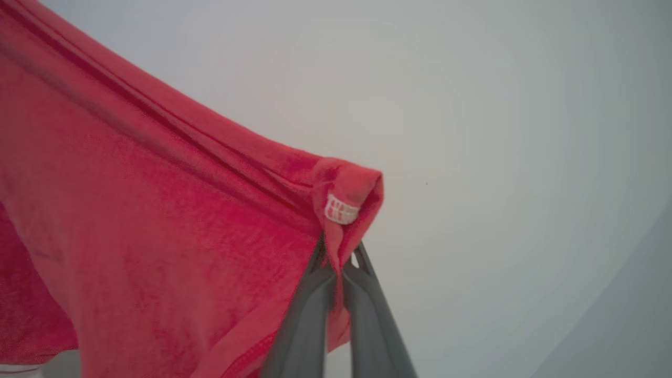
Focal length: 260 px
What's the distance to the surface at (556, 151) from the camera position?
Answer: 339 millimetres, roughly.
